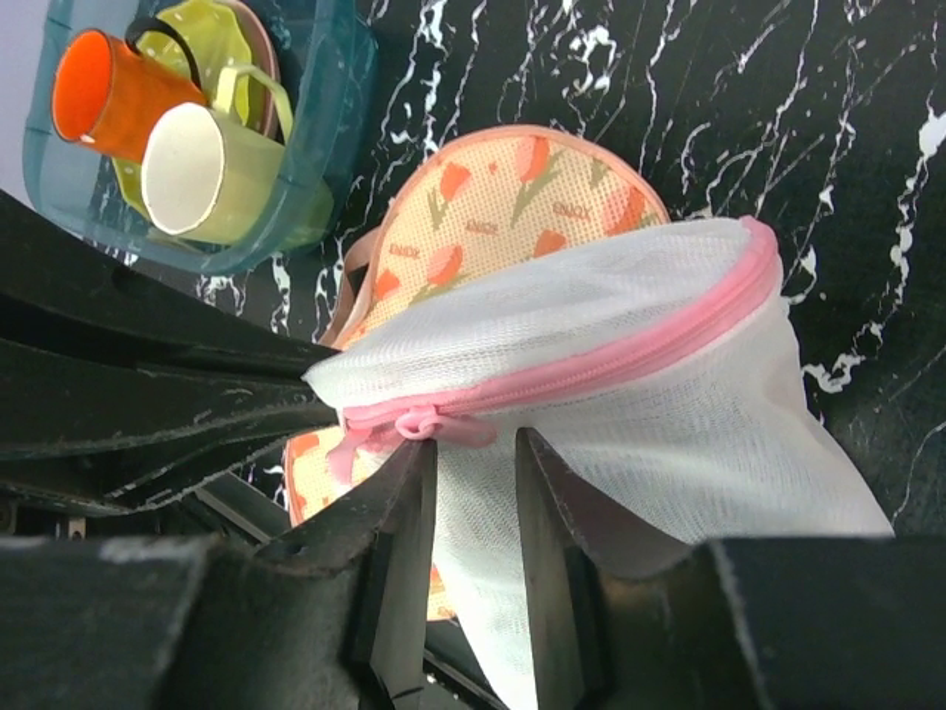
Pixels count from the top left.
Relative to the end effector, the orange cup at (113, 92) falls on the left.
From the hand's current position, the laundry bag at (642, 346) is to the right.
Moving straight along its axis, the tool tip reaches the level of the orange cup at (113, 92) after 14 inches.
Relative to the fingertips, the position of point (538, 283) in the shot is higher.
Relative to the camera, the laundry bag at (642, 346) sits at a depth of 6 inches.
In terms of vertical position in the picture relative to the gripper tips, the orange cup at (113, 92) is further up.
